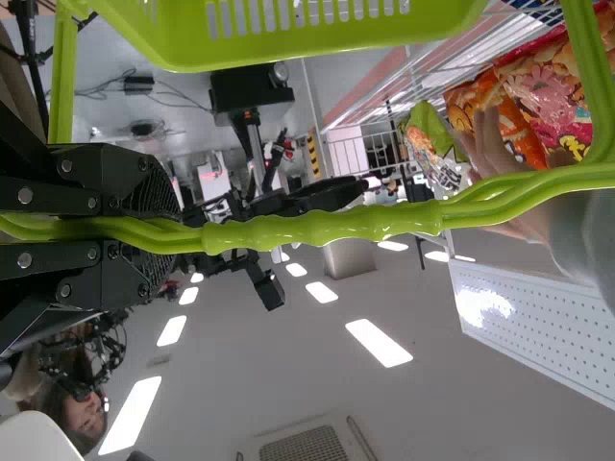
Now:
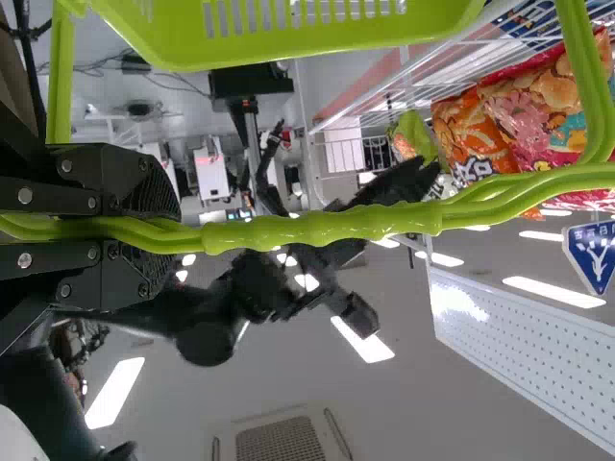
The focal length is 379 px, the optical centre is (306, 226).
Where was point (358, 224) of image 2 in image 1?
moved
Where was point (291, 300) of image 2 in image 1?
moved
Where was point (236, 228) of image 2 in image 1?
moved
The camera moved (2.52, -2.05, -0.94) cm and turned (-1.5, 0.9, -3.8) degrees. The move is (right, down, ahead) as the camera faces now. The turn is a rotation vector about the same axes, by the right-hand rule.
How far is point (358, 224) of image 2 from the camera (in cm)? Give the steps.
Match in image 1: it moved, so can't triangulate
Depth: about 14.4 cm
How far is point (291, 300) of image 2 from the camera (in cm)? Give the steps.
Match in image 1: it moved, so can't triangulate
Depth: about 45.1 cm
